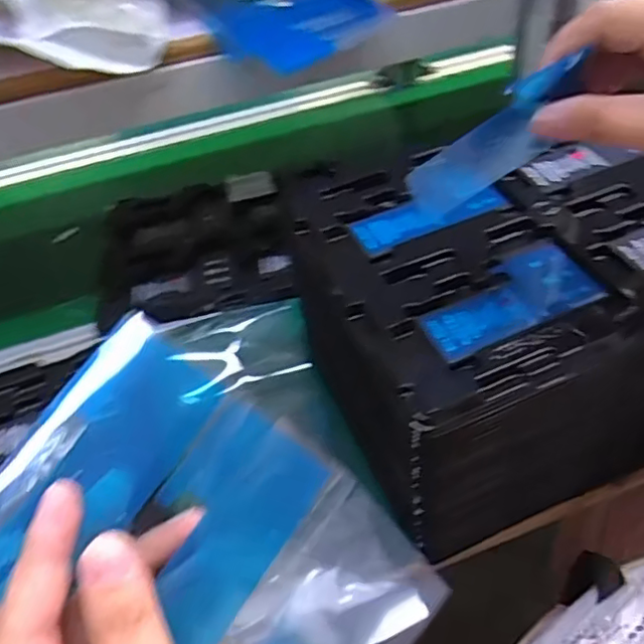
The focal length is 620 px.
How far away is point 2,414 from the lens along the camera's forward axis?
1.741 ft

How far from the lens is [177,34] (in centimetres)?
49.3

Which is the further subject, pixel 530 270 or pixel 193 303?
pixel 193 303

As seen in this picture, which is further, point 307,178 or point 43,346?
point 307,178

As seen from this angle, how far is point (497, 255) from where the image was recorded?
0.363 metres

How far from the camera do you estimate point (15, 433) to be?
51.8cm

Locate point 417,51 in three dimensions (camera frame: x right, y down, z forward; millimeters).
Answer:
(82, -228, 524)

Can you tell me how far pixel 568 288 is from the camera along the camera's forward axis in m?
0.340

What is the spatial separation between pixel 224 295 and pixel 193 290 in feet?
0.113

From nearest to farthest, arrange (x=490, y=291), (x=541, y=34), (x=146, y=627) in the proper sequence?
1. (x=146, y=627)
2. (x=490, y=291)
3. (x=541, y=34)

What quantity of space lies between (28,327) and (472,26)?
494 millimetres

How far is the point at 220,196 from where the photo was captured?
2.409 ft

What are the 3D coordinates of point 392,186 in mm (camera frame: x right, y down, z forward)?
(50, -93, 425)

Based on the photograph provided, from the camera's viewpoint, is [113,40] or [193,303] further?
[193,303]

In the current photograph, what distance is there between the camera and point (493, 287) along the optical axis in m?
0.348

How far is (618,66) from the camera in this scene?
269 millimetres

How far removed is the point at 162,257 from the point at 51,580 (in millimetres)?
507

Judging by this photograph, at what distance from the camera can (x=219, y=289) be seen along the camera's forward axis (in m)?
0.629

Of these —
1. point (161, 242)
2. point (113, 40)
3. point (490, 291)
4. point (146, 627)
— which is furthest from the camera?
point (161, 242)

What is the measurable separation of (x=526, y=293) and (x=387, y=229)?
103mm

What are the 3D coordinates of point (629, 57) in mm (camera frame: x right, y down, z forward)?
(134, -115, 261)

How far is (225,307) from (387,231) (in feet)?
0.824

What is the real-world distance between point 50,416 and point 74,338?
0.108 m
